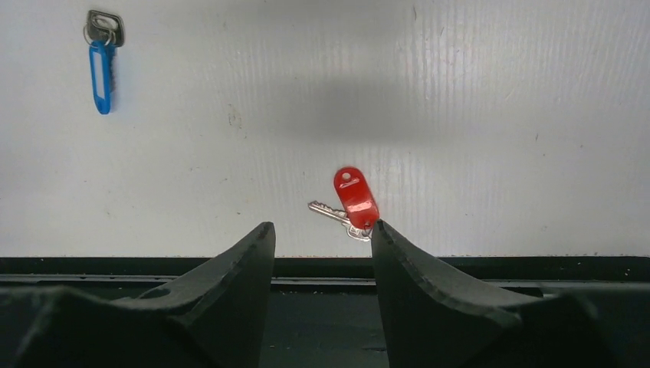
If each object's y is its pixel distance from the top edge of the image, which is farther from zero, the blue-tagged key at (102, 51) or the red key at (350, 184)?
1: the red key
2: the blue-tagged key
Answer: 1
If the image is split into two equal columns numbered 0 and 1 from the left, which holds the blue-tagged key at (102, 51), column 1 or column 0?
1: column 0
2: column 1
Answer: 1
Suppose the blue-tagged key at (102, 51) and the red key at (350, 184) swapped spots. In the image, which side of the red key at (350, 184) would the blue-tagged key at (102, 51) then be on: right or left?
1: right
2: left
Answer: 1
